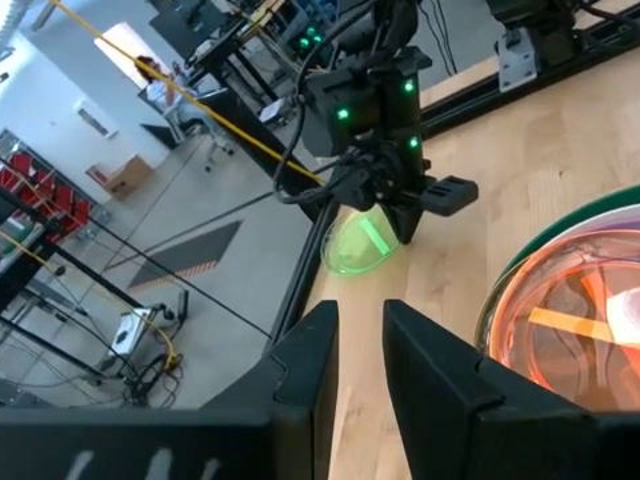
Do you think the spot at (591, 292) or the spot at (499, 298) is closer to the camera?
The spot at (591, 292)
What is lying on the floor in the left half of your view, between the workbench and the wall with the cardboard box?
A dark floor mat
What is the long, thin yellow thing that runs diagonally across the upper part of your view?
It looks like a yellow cable or cord.
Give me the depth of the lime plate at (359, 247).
61.3 cm
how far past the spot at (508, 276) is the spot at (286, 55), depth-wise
391.6 cm
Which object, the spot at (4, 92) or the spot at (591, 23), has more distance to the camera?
The spot at (4, 92)
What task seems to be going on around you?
Handling or stacking colored plates
